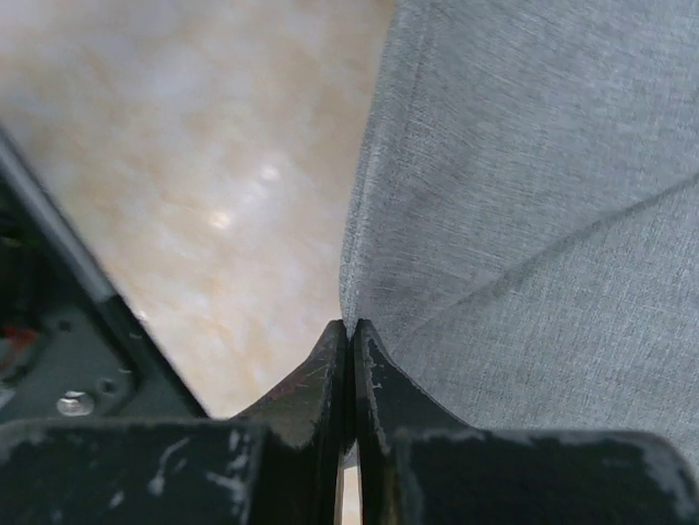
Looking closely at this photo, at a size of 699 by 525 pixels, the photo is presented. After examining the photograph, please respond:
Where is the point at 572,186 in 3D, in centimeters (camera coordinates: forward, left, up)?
(16.2, -7.8, 2.7)

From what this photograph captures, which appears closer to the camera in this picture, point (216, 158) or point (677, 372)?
point (677, 372)

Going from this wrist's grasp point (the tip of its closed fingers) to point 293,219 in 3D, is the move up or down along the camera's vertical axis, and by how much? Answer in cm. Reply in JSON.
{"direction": "up", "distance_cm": 4.1}

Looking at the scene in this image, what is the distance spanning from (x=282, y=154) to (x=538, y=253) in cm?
12.2

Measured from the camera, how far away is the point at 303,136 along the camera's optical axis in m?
0.216

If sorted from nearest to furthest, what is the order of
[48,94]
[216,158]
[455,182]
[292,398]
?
[292,398], [455,182], [216,158], [48,94]

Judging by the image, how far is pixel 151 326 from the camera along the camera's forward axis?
0.807 ft

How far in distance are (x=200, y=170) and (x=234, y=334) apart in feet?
0.267

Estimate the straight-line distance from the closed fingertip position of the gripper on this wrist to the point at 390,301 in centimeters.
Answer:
1.7

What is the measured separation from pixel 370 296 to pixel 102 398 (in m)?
0.174

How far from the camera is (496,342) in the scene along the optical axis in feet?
0.543

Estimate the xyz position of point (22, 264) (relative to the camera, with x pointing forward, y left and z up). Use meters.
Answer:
(0.247, 0.168, -0.001)

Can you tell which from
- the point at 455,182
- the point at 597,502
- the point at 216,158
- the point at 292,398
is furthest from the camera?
the point at 216,158

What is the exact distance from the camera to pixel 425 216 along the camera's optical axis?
152 mm

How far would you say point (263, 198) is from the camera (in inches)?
8.80

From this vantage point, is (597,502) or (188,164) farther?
(188,164)

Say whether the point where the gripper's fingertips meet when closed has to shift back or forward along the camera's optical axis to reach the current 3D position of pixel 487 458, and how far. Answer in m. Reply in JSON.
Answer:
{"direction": "back", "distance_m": 0.117}

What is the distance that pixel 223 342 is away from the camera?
235 millimetres

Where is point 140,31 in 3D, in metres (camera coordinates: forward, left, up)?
(0.235, 0.103, 0.114)

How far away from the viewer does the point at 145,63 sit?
0.774ft

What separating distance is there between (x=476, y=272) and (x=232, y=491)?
0.458ft

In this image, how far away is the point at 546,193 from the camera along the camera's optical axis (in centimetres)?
16.0

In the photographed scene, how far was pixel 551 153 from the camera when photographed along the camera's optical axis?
0.161 meters

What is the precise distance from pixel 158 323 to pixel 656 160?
0.759 ft

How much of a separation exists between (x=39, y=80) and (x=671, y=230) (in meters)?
0.305

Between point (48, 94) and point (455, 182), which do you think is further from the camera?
point (48, 94)

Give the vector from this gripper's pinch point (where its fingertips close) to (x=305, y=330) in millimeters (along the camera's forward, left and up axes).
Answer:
(74, 22, -11)
